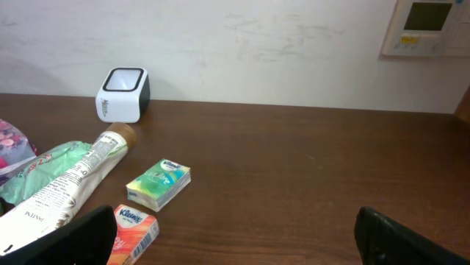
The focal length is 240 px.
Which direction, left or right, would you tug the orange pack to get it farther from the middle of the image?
left
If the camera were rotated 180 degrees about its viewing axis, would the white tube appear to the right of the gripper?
yes
